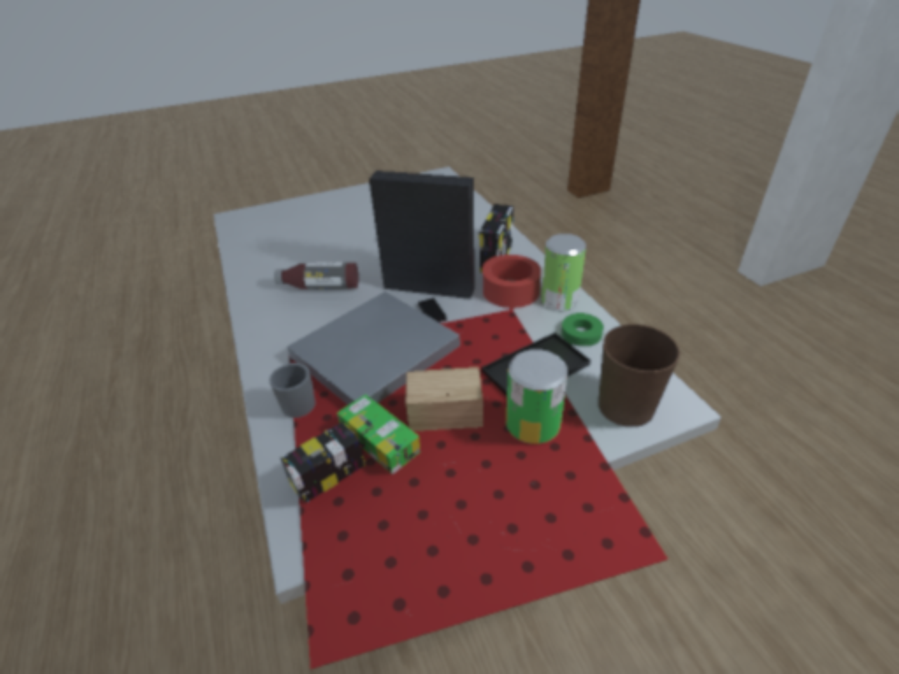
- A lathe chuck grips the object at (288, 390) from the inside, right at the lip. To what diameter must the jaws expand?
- ~4.8 centimeters
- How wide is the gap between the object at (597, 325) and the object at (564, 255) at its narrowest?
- ~2.9 centimeters
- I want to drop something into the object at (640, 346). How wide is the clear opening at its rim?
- ~9.3 centimeters
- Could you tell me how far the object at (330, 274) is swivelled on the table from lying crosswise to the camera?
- ~2 degrees
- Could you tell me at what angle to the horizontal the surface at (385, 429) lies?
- ~0 degrees
